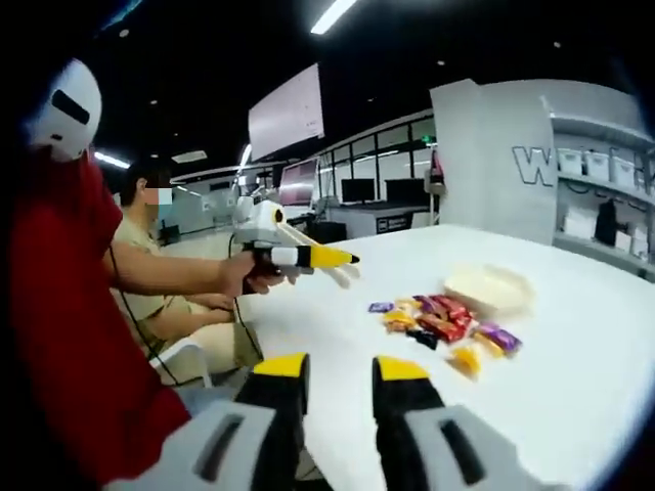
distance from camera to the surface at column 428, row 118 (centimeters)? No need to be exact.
Approx. 275 centimeters

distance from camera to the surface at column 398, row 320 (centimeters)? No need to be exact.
Approx. 30 centimeters

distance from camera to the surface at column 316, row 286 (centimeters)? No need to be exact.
Approx. 47 centimeters

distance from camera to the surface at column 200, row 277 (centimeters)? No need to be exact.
Approx. 28 centimeters

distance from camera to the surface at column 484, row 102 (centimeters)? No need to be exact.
Approx. 159 centimeters

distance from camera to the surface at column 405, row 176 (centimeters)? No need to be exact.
Approx. 351 centimeters

